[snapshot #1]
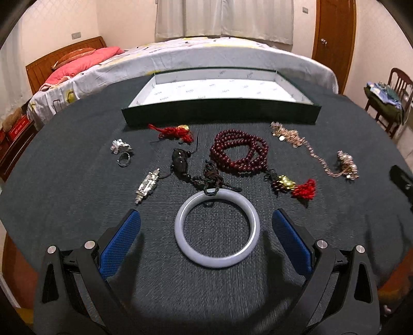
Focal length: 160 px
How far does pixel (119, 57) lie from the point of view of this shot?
Approximately 807 mm
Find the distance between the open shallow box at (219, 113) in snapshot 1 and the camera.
Approximately 225 mm
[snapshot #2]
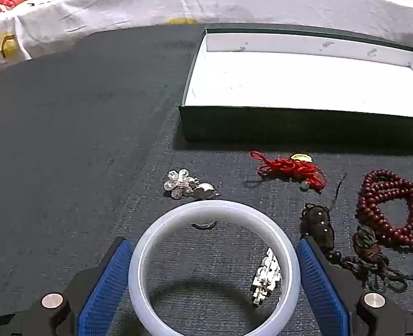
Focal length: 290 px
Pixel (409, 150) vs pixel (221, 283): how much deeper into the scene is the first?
Approximately 71 mm
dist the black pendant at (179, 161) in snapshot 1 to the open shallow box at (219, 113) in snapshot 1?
Approximately 106 mm
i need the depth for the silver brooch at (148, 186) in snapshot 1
Approximately 153 mm
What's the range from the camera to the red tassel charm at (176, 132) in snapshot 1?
Approximately 202 mm
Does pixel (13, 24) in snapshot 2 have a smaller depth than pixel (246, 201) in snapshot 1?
Nope
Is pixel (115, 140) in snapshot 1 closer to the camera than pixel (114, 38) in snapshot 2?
Yep
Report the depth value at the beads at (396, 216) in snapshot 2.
Approximately 181 mm
